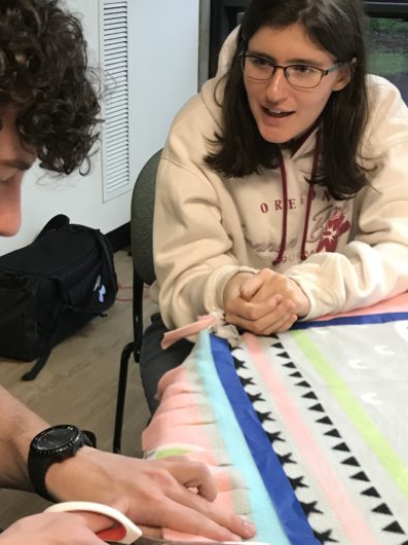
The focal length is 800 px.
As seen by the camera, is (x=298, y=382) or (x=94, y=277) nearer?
(x=298, y=382)

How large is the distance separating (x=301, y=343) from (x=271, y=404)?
0.18 meters

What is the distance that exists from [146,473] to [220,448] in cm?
9

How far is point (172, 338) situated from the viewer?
1222 mm

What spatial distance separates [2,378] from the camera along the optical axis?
8.48 ft

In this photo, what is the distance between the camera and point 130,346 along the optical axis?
1.92 metres

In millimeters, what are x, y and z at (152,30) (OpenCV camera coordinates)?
(-235, -1102, 3604)

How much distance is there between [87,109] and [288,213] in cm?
79

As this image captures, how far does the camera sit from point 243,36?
4.95 ft

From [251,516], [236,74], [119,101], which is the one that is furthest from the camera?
[119,101]

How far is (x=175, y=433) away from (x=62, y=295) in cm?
187

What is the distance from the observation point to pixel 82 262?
2.85m

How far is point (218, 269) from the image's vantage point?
1.33 meters

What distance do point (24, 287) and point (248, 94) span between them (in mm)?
1425

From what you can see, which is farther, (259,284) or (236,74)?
(236,74)

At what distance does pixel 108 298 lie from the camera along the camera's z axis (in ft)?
9.89

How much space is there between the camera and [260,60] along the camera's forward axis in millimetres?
1451

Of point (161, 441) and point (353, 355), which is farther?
point (353, 355)

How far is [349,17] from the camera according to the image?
4.87ft

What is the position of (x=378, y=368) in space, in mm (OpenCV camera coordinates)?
(227, 125, 1057)

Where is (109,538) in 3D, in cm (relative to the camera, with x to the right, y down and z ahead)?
(-9, 27, 80)

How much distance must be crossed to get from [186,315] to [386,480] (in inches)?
22.8

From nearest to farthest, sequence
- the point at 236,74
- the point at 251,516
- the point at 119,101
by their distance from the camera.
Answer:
the point at 251,516, the point at 236,74, the point at 119,101
